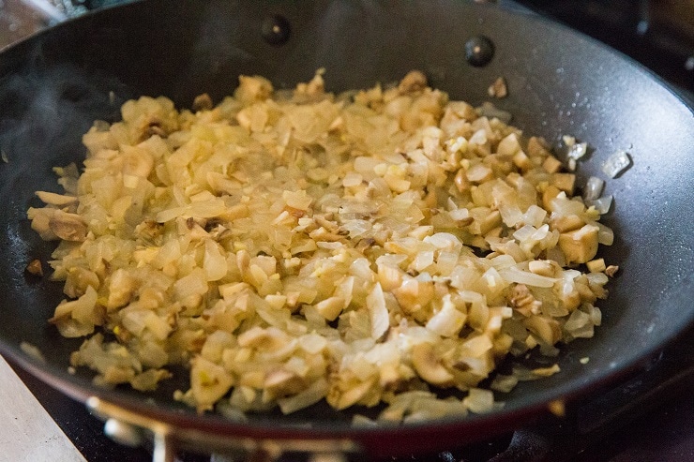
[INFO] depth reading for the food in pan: 367 millimeters
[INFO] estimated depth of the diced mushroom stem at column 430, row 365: 321 millimeters
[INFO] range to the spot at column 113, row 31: 418 millimeters
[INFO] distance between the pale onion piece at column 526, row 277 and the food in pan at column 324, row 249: 76 millimeters
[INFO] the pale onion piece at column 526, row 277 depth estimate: 352 millimeters
